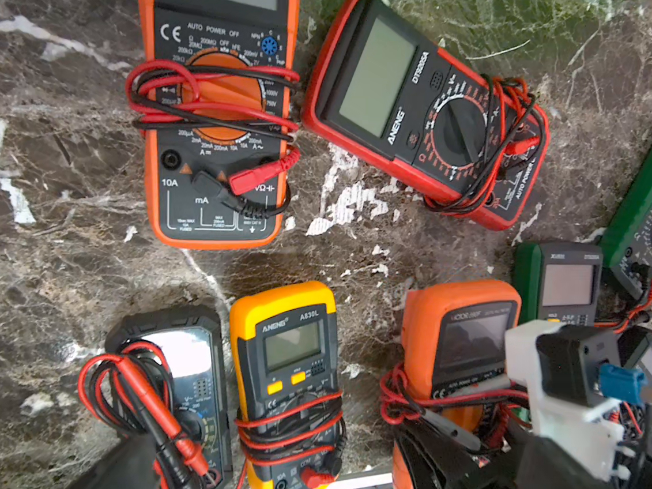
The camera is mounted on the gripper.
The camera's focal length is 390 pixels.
<question>Does nudging the yellow ANENG meter on its left side, as the camera sees it, move it closer or farther, relative to the red multimeter at (455, 132)?</question>
<answer>closer</answer>
<question>Seen from the reverse side of a transparent slide of this photo, which side of the black multimeter at (555, 276) is the yellow ANENG meter on: right or left?</question>
<answer>right</answer>
